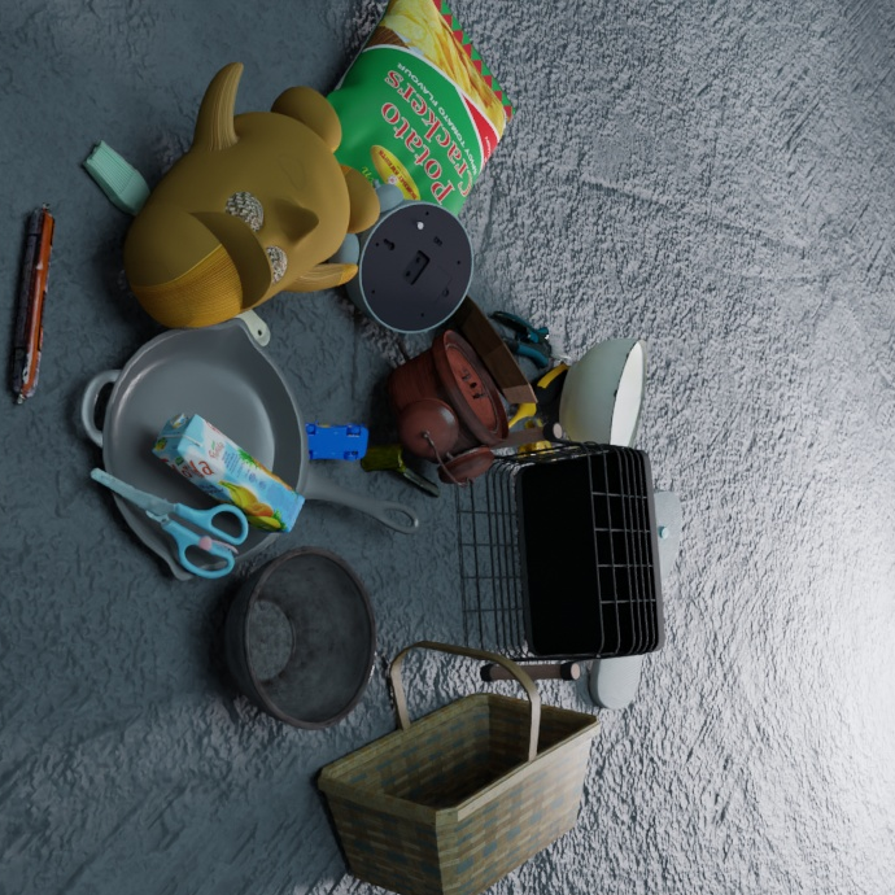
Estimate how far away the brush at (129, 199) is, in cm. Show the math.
Opposite edges: (89, 152), (270, 335)
Real size across the view ≈ 21.2 cm
Size in the image = √((270 − 89)² + (335 − 152)²) = 257 px
Focal length ≈ 1190 px
Distance = focal length × real size / size in the image = 1190 × 21.2 / 257 = 98.2 cm
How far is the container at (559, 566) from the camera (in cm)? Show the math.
Opposite edges: (559, 447), (559, 661)
Real size across the view ≈ 21.3 cm
Size in the image = 661 − 447 = 214 px
Distance = focal length × real size / size in the image = 1190 × 21.3 / 214 = 118.4 cm
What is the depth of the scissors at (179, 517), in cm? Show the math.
Opposite edges: (92, 479), (247, 521)
Real size across the view ≈ 12.1 cm
Size in the image = √((247 − 92)² + (521 − 479)²) = 161 px
Distance = focal length × real size / size in the image = 1190 × 12.1 / 161 = 89.4 cm
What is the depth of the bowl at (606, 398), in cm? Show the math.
Opposite edges: (610, 339), (610, 444)
Real size across the view ≈ 11.9 cm
Size in the image = 444 − 339 = 105 px
Distance = focal length × real size / size in the image = 1190 × 11.9 / 105 = 134.9 cm
